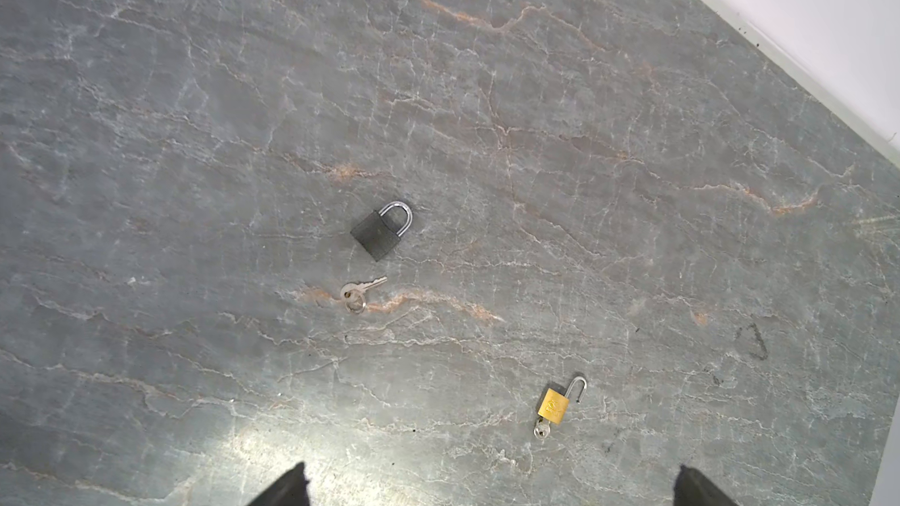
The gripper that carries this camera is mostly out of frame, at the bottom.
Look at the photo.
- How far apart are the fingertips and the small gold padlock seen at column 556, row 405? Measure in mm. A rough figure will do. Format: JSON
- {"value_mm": 276}
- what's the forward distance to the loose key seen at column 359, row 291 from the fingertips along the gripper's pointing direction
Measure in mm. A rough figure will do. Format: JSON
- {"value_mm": 223}
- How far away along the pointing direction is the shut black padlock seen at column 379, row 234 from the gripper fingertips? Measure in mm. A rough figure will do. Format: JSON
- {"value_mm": 240}
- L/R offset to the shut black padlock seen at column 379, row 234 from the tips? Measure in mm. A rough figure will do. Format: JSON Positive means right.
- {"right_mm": -90}
